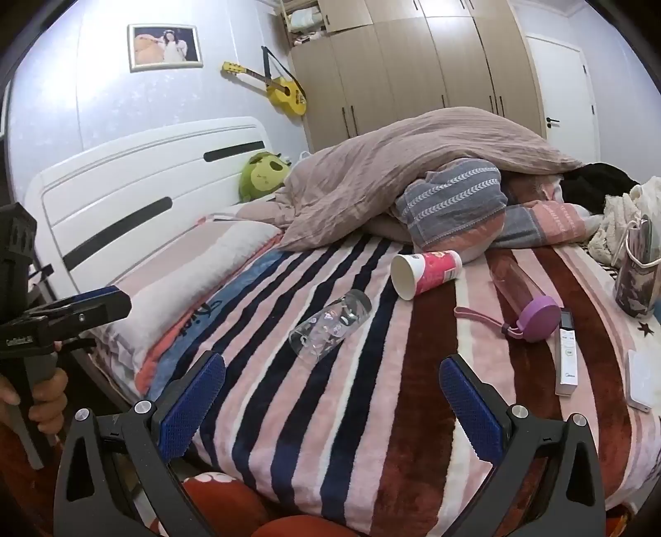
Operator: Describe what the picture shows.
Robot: A bedroom with a white-headboard bed covered in striped bedding, a bunched-up quilt and several loose items, with black gripper jaws in the foreground and a tall beige wardrobe behind.
Operator: distance from camera to point (x=322, y=342)? Give it in inches.
Robot: 15.6 inches
Operator: From the camera, how far is the paper cup at (x=426, y=273)? Give it in inches.
Robot: 16.1 inches
Operator: Can you tell how far point (x=201, y=82) is from the camera? Give it in inches.
Robot: 39.6 inches
Operator: The paper cup at (x=426, y=273) and point (x=445, y=453): distance? Give it in inches.
Robot: 11.3 inches
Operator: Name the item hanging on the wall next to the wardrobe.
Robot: A yellow guitar hangs on the wall next to the wardrobe.
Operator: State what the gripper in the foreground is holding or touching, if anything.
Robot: The gripper's jaws are open and holding nothing.
